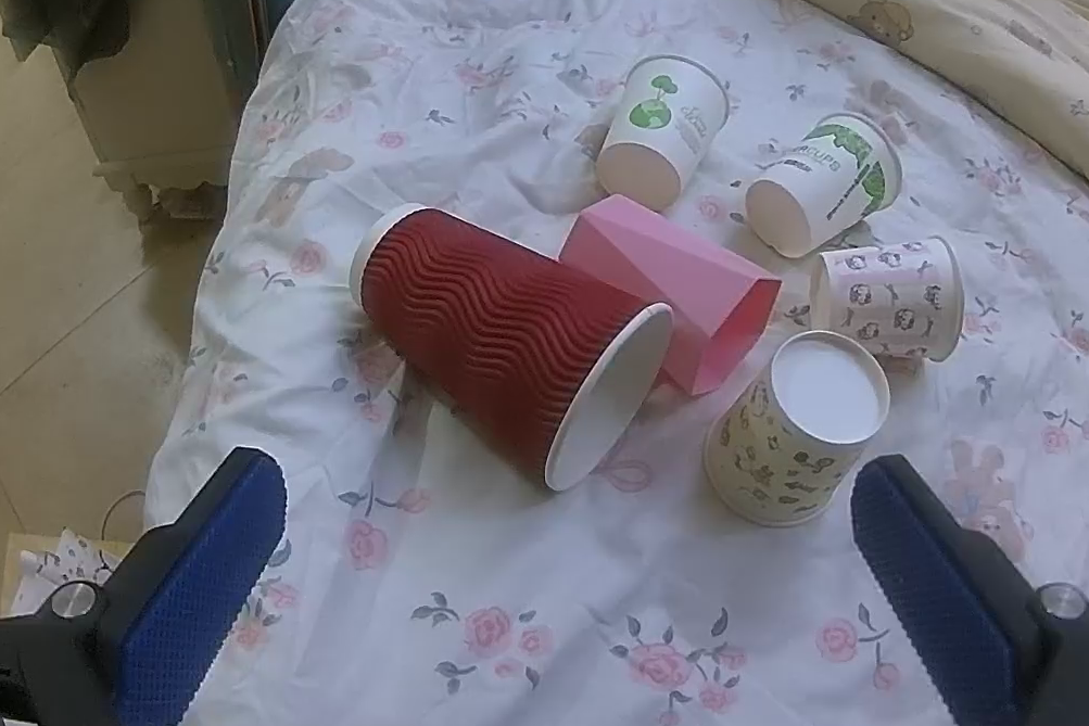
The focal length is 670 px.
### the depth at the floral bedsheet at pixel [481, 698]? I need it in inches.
7.9 in

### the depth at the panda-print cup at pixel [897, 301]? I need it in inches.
11.9 in

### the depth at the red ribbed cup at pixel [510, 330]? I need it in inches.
9.7 in

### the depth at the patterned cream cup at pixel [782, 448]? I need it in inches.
9.6 in

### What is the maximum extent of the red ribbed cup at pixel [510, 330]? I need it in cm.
13.7 cm

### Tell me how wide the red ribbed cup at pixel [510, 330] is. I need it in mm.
72 mm

